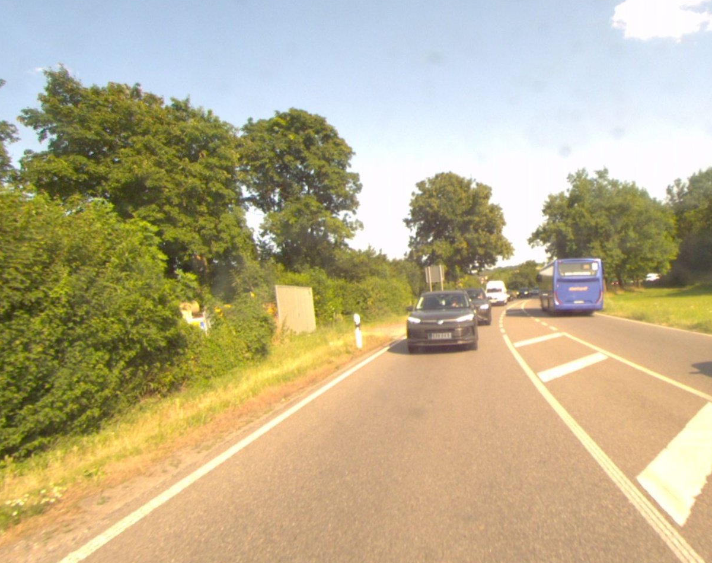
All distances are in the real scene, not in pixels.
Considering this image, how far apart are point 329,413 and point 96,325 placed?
10.8 feet

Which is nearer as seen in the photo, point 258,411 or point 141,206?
point 258,411

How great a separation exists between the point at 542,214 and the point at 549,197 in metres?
6.64

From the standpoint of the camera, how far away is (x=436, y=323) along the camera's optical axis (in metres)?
13.3

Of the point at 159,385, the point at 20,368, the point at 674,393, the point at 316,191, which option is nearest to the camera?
the point at 20,368

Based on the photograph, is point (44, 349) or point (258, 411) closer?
point (44, 349)

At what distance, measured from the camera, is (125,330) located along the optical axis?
8.60 metres

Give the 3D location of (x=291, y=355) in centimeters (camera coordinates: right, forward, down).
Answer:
(-179, 1718, 231)

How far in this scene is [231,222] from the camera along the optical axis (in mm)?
39858

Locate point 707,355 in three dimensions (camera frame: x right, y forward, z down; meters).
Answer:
(7.74, 10.64, 1.61)

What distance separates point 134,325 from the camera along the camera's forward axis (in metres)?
8.58

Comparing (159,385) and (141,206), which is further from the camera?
(141,206)

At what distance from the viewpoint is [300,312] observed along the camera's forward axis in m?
27.4

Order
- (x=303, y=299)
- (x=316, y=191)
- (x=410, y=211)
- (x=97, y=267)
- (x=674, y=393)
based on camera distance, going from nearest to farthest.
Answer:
(x=674, y=393), (x=97, y=267), (x=303, y=299), (x=316, y=191), (x=410, y=211)

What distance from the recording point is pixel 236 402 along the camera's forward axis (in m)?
9.21

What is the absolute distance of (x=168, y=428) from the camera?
8.34 metres

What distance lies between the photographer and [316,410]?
8276 millimetres

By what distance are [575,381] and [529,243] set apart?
2272 inches

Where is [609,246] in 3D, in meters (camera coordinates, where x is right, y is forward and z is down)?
(29.38, 58.05, -4.05)

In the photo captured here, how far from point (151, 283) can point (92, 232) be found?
3.96 feet

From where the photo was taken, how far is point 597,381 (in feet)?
28.9

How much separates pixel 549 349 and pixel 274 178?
3452cm

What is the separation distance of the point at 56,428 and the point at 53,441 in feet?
1.22
